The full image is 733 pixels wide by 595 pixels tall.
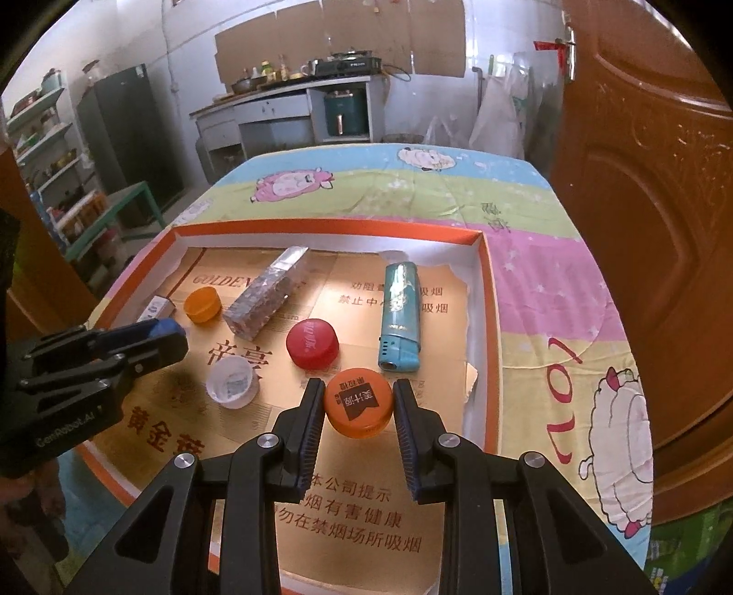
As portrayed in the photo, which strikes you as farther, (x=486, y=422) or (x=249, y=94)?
(x=249, y=94)

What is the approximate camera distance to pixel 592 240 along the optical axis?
1.605ft

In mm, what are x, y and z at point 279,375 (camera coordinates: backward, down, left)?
(-158, 36, 48)

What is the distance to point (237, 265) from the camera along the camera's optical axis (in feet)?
0.76

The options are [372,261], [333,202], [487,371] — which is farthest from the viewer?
[333,202]

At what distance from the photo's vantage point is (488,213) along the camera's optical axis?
10.26 inches

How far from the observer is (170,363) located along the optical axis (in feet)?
0.46

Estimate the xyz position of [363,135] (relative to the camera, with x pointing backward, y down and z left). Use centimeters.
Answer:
(-135.3, -99.5, -1.1)

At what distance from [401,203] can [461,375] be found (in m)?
0.20

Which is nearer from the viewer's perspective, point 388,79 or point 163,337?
point 163,337

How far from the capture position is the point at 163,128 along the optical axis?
1687 mm

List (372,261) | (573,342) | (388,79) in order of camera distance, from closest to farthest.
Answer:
(573,342), (372,261), (388,79)

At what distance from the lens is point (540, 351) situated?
0.15 metres

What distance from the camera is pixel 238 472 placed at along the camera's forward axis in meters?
0.06

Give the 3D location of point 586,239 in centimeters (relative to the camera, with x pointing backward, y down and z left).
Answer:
(-52.1, -18.6, -55.9)

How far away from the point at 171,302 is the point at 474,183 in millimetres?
355

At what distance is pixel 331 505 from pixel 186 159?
2.96m

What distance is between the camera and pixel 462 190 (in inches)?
11.64

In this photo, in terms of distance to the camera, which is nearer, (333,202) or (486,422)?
(486,422)

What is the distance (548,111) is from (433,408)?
1504mm

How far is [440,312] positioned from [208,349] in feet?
0.52

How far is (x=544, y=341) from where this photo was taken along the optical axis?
0.16m

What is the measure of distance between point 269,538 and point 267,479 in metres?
0.02
